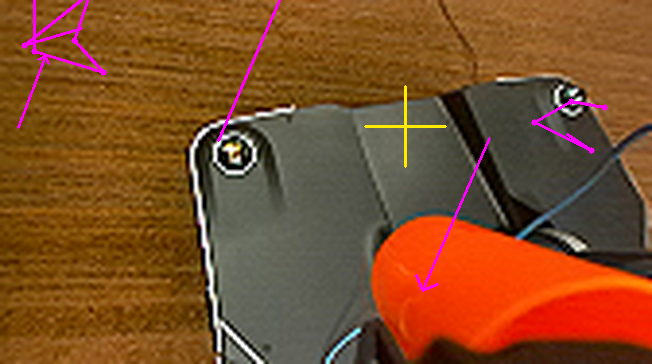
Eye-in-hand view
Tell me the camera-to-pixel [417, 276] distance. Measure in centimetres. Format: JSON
{"estimate_cm": 14.4}
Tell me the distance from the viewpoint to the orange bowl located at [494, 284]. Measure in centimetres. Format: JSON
{"estimate_cm": 11.4}
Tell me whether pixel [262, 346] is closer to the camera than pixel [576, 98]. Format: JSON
{"estimate": true}
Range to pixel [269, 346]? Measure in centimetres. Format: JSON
{"estimate_cm": 38.0}
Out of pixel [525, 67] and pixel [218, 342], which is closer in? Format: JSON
{"estimate": "pixel [218, 342]"}
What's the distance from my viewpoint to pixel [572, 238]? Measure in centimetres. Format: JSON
{"estimate_cm": 40.3}
